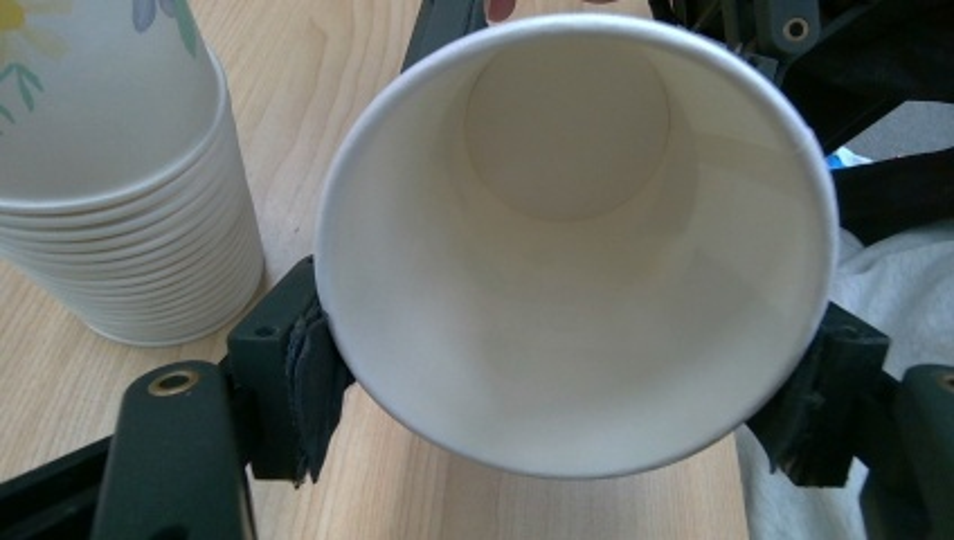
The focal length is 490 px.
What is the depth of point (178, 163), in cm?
12.1
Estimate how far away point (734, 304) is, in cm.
8.4
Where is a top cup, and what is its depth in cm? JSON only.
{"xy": [106, 73], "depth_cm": 9.5}
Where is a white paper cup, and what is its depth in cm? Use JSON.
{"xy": [574, 250], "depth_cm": 12.6}
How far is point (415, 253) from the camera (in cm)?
9.7
